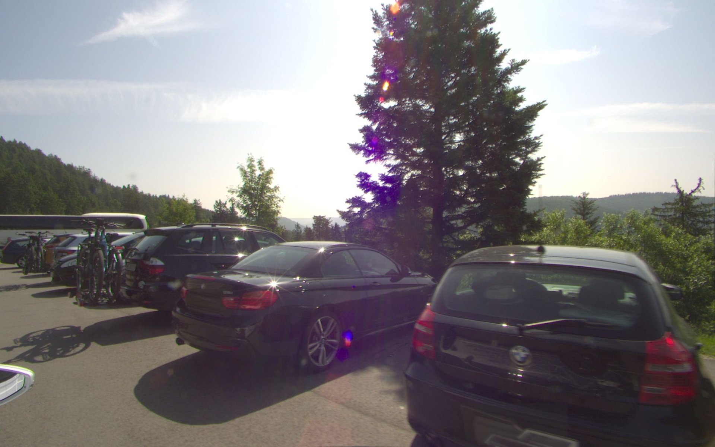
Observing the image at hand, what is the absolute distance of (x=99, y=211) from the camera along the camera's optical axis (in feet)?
108

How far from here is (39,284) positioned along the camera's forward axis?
11.1m

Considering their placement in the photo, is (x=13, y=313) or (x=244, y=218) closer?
(x=13, y=313)

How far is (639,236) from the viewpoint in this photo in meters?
15.8

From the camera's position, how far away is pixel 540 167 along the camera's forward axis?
34.1 feet

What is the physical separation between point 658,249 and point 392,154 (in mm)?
12288

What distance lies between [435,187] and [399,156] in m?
2.75

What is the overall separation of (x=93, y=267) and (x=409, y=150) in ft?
26.1

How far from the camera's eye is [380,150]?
40.1ft

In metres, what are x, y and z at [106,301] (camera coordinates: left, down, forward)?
(3.69, 1.00, 5.36)

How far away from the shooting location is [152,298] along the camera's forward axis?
18.3 feet

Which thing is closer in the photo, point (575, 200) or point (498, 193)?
point (498, 193)

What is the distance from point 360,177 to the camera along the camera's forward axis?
11780 millimetres

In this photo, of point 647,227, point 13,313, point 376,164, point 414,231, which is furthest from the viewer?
point 647,227

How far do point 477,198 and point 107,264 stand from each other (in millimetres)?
10744

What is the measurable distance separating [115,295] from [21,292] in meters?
6.88

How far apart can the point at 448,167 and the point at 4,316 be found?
10.1 m

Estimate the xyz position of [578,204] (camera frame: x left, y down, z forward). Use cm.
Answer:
(-1379, -154, 2290)

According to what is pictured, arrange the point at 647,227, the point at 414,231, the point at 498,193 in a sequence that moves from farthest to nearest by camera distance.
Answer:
the point at 647,227, the point at 414,231, the point at 498,193

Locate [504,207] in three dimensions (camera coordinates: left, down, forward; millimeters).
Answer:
(-3983, -602, 9938)

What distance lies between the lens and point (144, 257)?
575 centimetres

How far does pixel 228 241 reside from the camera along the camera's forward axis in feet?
25.1

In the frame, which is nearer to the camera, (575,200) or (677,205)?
(575,200)
